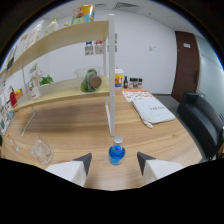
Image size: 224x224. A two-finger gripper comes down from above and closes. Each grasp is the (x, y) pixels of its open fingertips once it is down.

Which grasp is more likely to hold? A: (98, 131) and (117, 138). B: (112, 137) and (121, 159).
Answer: B

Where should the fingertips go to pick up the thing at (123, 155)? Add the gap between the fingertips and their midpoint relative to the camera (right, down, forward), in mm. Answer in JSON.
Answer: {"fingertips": [[107, 144], [127, 151]], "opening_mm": 48, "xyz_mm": [11, 76, 176]}

